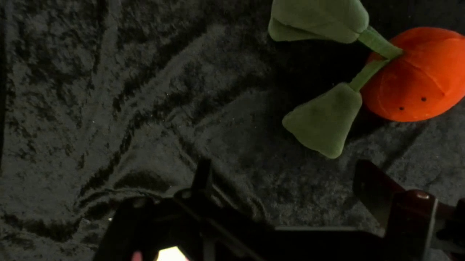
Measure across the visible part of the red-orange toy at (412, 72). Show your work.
True size ≈ 7.6 cm
Edge pixels: (412, 28), (412, 121)
Size in the image = 121 - 28 = 93 px
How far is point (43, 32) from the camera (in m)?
0.276
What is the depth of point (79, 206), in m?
0.319
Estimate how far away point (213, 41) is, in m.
0.268
